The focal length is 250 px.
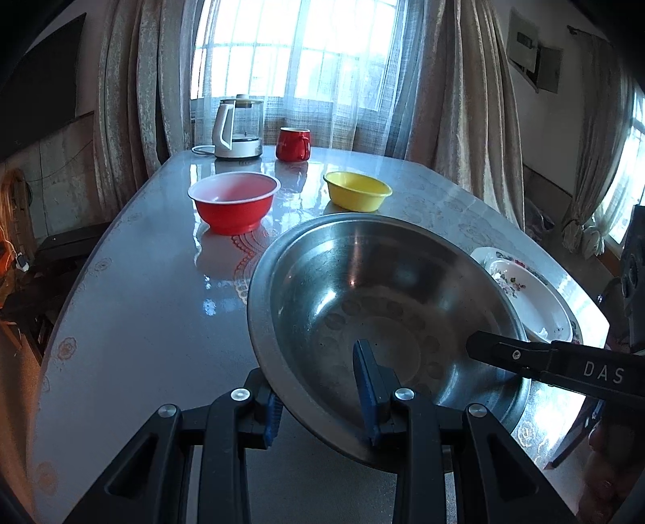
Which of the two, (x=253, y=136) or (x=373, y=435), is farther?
(x=253, y=136)

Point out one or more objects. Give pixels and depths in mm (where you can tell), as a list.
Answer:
- red bowl (234, 202): 238 mm
- glass kettle (238, 129)
- grey table (153, 306): 184 mm
- wide steel bowl (363, 290): 186 mm
- yellow bowl (357, 192): 348 mm
- red mug (293, 143): 539 mm

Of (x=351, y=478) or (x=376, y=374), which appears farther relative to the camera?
(x=351, y=478)

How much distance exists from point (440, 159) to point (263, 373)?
1.262 m

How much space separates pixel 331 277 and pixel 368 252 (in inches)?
1.33

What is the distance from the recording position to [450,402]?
0.132 meters

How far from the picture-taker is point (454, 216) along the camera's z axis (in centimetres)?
46.7

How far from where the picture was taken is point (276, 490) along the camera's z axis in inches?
3.92

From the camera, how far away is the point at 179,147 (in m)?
0.771

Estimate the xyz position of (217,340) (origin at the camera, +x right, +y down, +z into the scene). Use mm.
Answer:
(-78, 45, 173)

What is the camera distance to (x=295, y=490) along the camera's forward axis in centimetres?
10.2

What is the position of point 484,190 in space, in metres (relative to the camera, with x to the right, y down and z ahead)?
(0.847, -0.466, 1.013)

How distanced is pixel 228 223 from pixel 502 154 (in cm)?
145.1

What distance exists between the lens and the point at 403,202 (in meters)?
0.463

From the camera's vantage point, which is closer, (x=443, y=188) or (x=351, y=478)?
(x=351, y=478)

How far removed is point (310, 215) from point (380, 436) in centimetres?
32.6

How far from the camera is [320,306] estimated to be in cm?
17.2

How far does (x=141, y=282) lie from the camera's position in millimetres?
203
